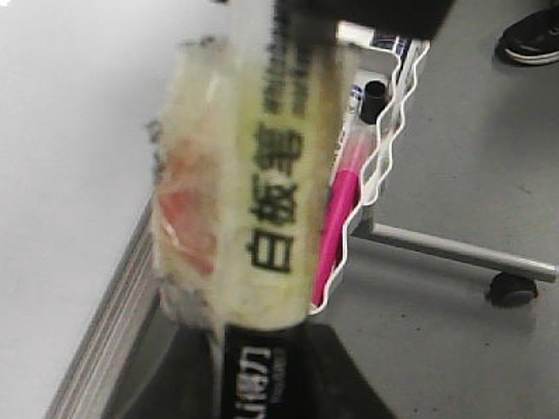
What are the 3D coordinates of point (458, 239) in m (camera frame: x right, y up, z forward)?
(0.292, -0.049, 1.148)

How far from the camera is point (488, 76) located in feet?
4.23

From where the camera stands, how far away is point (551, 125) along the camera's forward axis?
1229 mm

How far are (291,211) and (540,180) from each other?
46.11 inches

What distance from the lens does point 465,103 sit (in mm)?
1267

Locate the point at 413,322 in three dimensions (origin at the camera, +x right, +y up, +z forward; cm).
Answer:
(20.7, -17.4, 109.1)

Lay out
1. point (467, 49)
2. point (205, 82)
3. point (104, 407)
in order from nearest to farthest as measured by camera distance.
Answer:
point (205, 82) → point (104, 407) → point (467, 49)

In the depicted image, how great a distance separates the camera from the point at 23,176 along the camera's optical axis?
0.23m

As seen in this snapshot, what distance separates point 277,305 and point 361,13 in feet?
0.14

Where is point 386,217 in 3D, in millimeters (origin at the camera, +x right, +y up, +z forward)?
(181, -13, 1177)

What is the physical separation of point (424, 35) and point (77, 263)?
0.577ft

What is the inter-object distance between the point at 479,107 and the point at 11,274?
1.15 m

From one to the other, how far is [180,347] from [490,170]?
116.5cm

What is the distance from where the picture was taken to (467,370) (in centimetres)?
105.3

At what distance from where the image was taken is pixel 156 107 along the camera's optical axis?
26.4 centimetres

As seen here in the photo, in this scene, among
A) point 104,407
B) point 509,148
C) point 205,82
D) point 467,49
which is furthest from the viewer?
point 467,49

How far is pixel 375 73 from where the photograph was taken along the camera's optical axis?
0.47 metres

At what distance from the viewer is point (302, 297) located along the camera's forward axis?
0.325 feet

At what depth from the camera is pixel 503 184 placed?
3.889ft

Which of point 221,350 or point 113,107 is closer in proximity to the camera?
point 221,350

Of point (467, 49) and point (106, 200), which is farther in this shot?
point (467, 49)

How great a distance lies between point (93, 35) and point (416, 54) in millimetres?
311

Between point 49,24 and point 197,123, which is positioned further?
point 49,24
